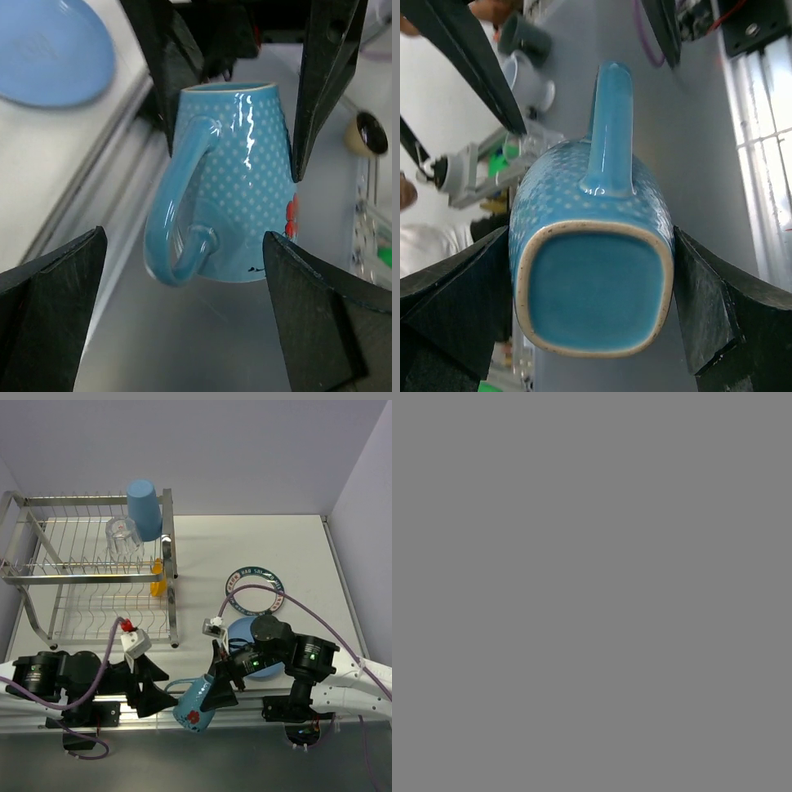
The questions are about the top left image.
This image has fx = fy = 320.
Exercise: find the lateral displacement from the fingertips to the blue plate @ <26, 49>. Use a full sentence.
The off-center distance of the blue plate @ <26, 49> from the gripper centerline is 0.214 metres to the left.

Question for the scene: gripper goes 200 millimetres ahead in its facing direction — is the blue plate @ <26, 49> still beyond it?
yes

